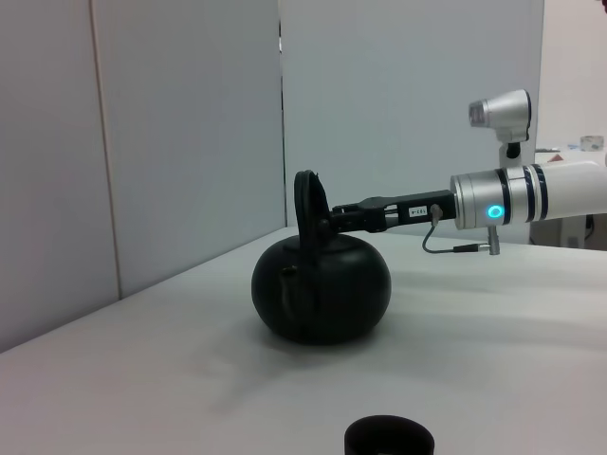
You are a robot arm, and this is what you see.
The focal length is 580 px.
<question>Is the camera more than 30 cm away from pixel (x=49, y=82)?</question>
<answer>Yes.</answer>
<question>Depth of the handle near (x=306, y=200) from the viewer (centimetres)? Leave out the unit.</question>
<answer>50.5</answer>
<question>Please identify which of pixel (x=111, y=304) and pixel (x=424, y=431) is nearest the camera.</question>
<answer>pixel (x=424, y=431)</answer>
